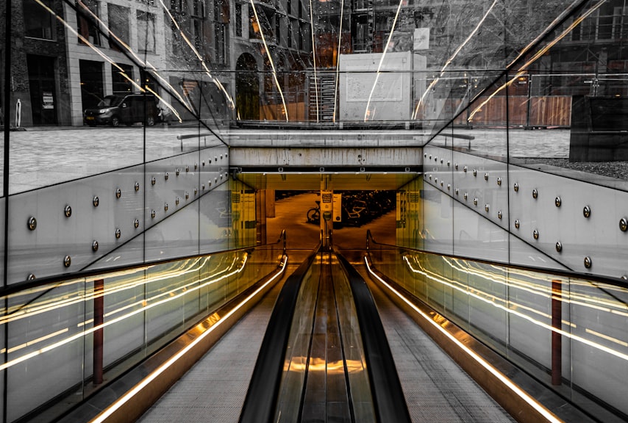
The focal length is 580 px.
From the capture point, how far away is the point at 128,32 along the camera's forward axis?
63.4 feet

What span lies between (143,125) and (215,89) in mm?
6957

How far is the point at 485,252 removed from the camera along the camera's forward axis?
7.39 meters

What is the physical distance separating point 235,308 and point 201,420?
3.05 meters

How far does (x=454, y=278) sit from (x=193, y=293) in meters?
2.82

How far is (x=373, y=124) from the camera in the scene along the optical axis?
15.5 meters

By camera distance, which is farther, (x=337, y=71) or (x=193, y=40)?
(x=193, y=40)

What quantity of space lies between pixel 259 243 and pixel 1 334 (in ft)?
62.8

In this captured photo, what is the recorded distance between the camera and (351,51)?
89.5 ft

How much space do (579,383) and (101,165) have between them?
394cm

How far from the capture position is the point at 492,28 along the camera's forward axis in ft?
58.8

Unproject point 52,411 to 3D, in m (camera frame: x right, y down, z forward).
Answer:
(-1.35, 1.04, 3.05)

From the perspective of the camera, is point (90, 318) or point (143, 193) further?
point (143, 193)

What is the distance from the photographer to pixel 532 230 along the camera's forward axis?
18.0 ft

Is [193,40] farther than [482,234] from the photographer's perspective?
Yes

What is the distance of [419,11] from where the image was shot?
79.8 ft

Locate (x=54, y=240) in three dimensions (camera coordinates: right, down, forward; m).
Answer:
(-1.74, 0.20, 3.98)

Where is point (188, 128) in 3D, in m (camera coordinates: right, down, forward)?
(-1.88, -1.25, 8.85)

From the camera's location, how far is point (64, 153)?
442cm

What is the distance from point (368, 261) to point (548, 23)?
7605mm

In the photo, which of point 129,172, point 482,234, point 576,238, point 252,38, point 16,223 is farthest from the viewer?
point 252,38

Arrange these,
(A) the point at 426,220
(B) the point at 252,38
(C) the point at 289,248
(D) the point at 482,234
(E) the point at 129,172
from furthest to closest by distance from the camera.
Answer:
(B) the point at 252,38 > (C) the point at 289,248 > (A) the point at 426,220 > (D) the point at 482,234 > (E) the point at 129,172

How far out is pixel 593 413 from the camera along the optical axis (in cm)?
299
